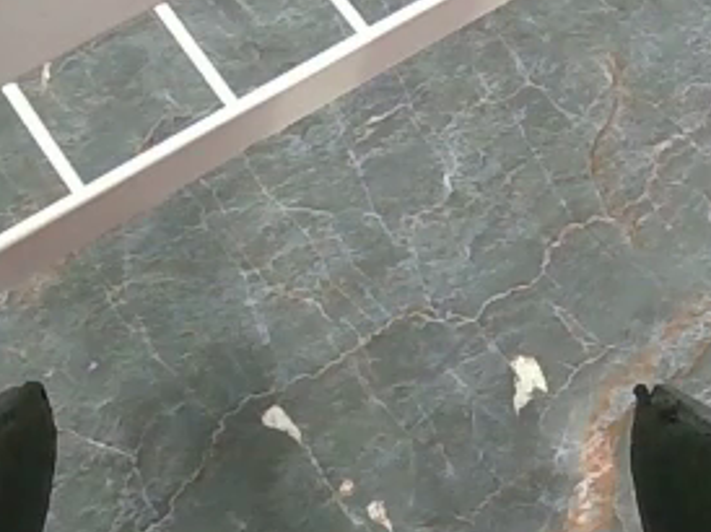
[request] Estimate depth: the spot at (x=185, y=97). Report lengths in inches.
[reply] I'd estimate 8.1in.
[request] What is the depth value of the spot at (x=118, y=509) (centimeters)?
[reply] About 17.7cm.
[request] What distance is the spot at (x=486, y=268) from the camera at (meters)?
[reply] Approximately 0.201m.
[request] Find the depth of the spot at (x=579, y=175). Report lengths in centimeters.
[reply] Depth: 21.1cm.
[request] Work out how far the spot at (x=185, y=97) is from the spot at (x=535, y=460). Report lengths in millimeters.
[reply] It comes to 100mm.
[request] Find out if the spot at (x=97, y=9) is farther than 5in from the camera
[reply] no
